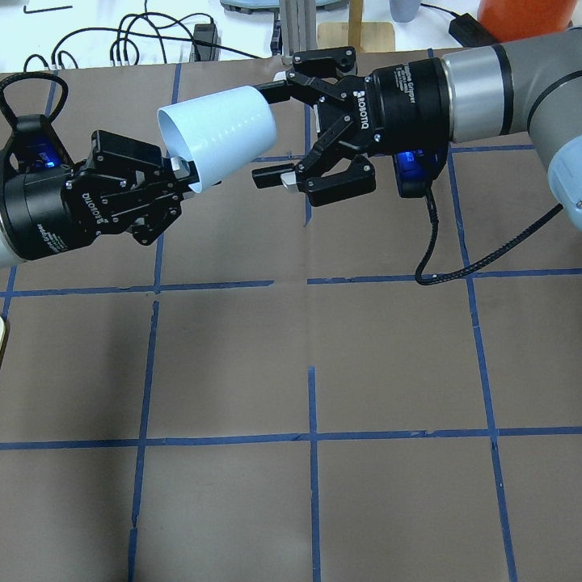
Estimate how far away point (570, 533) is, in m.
0.72
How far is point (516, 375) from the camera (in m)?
0.81
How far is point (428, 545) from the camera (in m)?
0.72
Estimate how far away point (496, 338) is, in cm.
83.1
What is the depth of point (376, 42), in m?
1.17
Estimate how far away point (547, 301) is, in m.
0.85
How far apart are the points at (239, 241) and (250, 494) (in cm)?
39.0
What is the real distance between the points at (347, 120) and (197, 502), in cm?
54.3
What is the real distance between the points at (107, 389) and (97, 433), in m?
0.07
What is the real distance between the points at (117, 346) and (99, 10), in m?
0.86
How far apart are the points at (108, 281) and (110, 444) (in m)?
0.26
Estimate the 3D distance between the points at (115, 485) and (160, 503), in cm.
6.8
